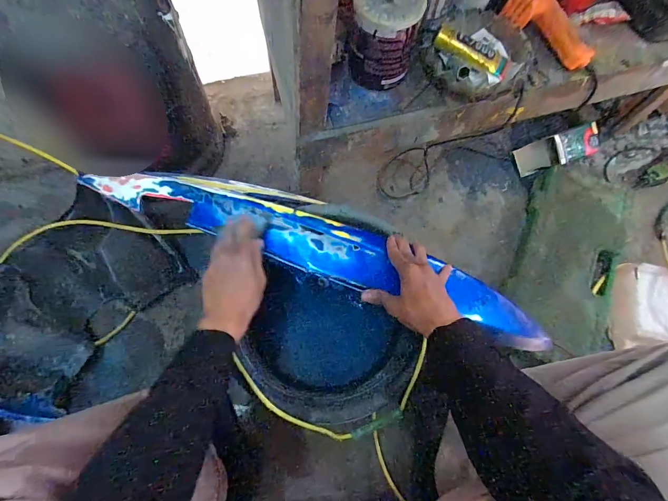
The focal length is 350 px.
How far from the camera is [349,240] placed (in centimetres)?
55.1

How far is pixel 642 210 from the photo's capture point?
88.4 cm

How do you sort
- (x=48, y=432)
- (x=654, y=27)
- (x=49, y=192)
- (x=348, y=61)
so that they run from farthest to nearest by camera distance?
(x=49, y=192) > (x=654, y=27) > (x=348, y=61) > (x=48, y=432)

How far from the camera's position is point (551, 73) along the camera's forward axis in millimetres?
660

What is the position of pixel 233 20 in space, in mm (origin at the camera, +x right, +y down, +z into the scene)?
(-266, -607, 930)

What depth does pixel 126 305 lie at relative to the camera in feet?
2.518

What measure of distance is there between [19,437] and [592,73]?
100.0 cm

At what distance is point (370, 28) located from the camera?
1.750ft

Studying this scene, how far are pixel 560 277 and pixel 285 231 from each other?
0.626 m

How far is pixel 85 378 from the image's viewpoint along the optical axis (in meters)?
0.696

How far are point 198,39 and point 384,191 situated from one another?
2.079ft

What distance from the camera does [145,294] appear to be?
78.1cm

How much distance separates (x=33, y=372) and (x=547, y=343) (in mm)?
926

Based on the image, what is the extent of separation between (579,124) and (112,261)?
113.9cm

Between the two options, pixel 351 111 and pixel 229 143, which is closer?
pixel 351 111

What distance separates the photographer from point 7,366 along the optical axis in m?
0.626

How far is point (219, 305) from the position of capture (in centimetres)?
45.5

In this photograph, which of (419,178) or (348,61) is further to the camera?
(419,178)

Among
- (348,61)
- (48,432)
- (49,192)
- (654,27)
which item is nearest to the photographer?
(48,432)

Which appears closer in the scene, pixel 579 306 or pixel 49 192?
pixel 579 306

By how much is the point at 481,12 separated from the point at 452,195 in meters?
0.399

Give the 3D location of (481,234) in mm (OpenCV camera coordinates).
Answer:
(369, -40, 883)

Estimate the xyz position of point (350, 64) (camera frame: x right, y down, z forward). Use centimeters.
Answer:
(2.9, -32.8, 62.1)
